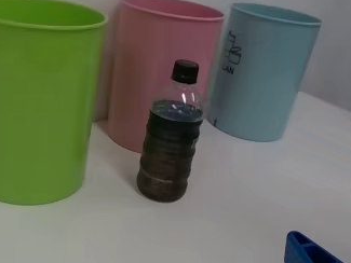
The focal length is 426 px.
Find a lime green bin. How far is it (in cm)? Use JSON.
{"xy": [31, 98], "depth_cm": 43.2}
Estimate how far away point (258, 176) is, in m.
0.610
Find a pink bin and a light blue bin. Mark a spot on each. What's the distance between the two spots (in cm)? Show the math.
Pink bin: pixel (155, 69), depth ~ 57.3 cm
Light blue bin: pixel (261, 69), depth ~ 67.5 cm
Difference in the image plane ~ 17.5 cm
Depth difference = 67.5 - 57.3 = 10.2 cm
Total distance = sqrt(difference in the image plane**2 + depth difference**2) = sqrt(17.5**2 + 10.2**2) = 20.3 cm
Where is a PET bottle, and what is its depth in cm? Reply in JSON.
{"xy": [170, 136], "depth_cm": 48.3}
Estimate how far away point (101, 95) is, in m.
0.697
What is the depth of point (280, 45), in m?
0.658
